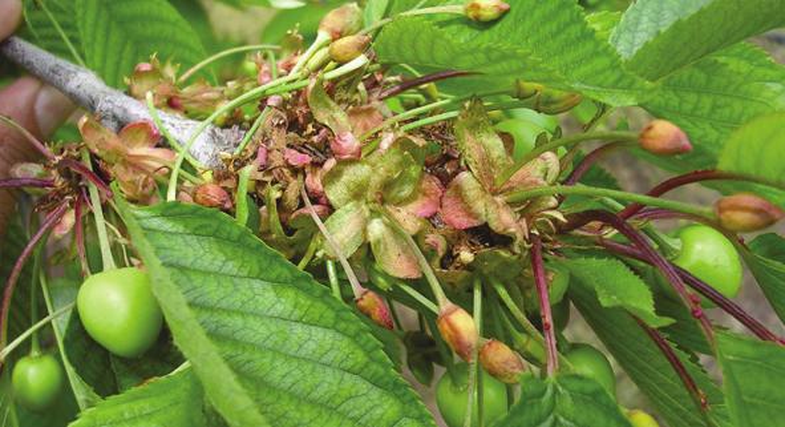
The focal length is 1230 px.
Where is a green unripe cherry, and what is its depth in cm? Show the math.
Pixel: (120, 311)
Opposite edges: (96, 274), (145, 350)
Size in pixels = sqrt((145 - 96)^2 + (350 - 274)^2) = 90 px
Real size ≈ 1.5 cm
Depth = focal length * real size / size in pixels = 1230 * 1.5 / 90 = 20.5 cm
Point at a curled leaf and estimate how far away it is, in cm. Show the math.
Pixel: (481, 144)
Opposite edges: (468, 105), (493, 184)
Size in pixels = sqrt((493 - 468)^2 + (184 - 105)^2) = 83 px
Real size ≈ 1.3 cm
Depth = focal length * real size / size in pixels = 1230 * 1.3 / 83 = 19.3 cm
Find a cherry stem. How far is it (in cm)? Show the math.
Pixel: (609, 193)
Opposite edges: (508, 193), (712, 212)
Size in pixels = sqrt((712 - 508)^2 + (212 - 193)^2) = 205 px
Real size ≈ 3.1 cm
Depth = focal length * real size / size in pixels = 1230 * 3.1 / 205 = 18.6 cm
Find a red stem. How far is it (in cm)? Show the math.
Pixel: (705, 293)
Opposite edges: (601, 240), (784, 341)
Size in pixels = sqrt((784 - 601)^2 + (341 - 240)^2) = 209 px
Real size ≈ 3.2 cm
Depth = focal length * real size / size in pixels = 1230 * 3.2 / 209 = 18.8 cm
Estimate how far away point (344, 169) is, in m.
0.19
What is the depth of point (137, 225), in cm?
18.0
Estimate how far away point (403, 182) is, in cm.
19.0
